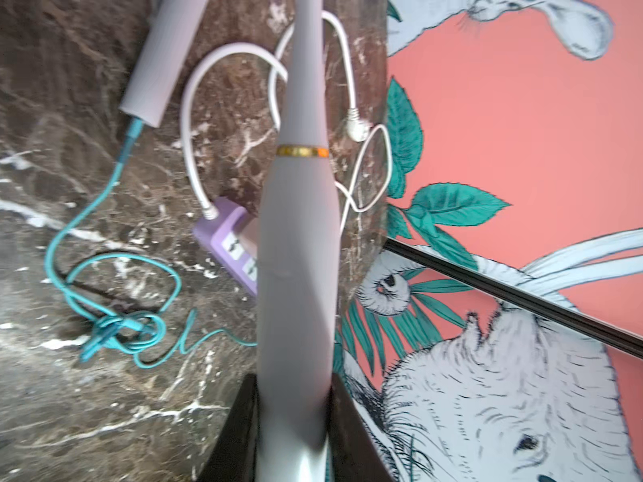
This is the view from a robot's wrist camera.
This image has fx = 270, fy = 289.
Along the camera's viewing axis, the point at (191, 341) is 31.2 cm out.
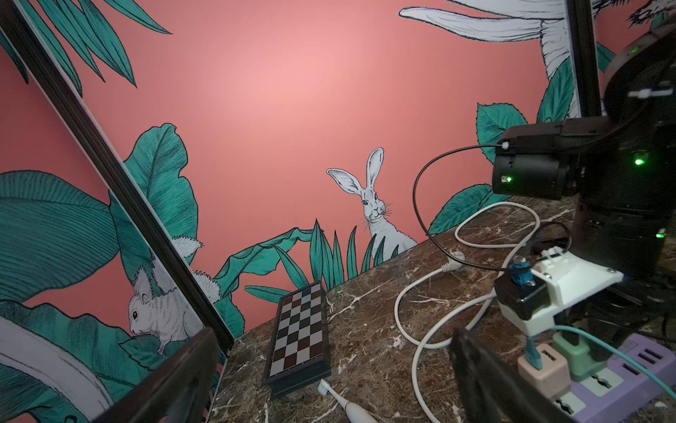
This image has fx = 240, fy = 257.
Along the camera's viewing axis, the point at (560, 396) is 25.7 cm out.
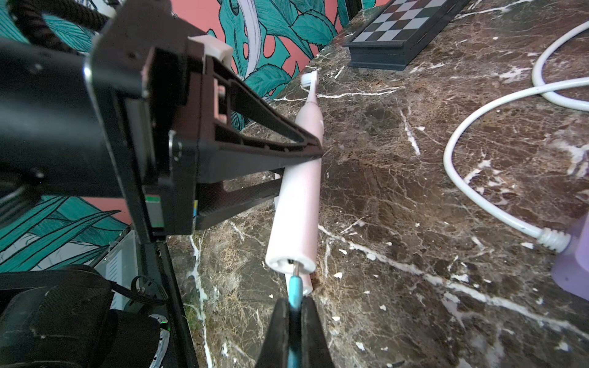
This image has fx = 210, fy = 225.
Along the camera's viewing axis, the point at (165, 330) is 24.2 cm out.
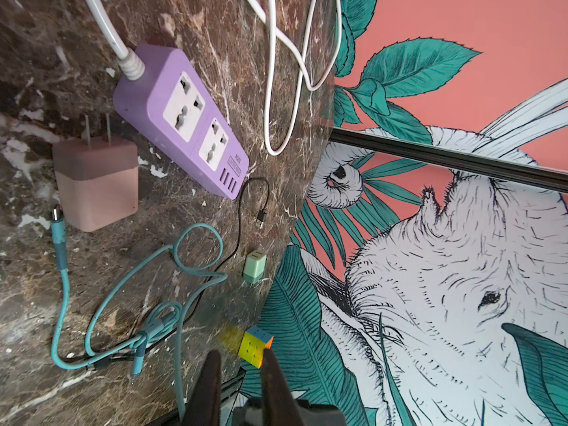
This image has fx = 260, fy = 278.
Along the camera's viewing axis, the point at (75, 256) is 16.0 cm out.
